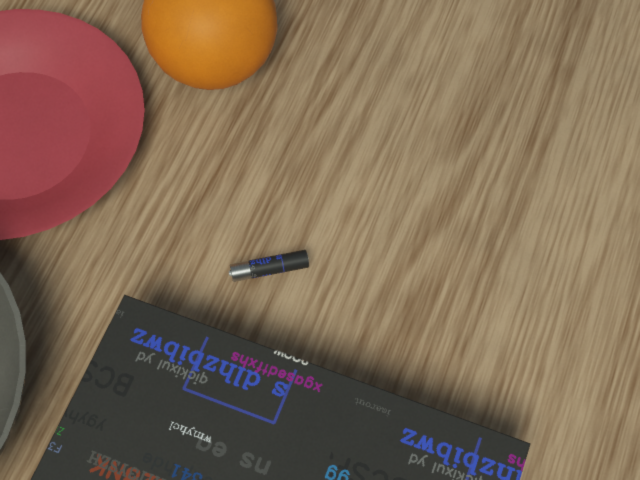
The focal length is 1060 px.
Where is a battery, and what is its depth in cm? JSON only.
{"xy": [269, 265], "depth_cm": 59.4}
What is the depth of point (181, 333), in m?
0.538
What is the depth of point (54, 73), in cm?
65.6
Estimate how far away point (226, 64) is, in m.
0.610
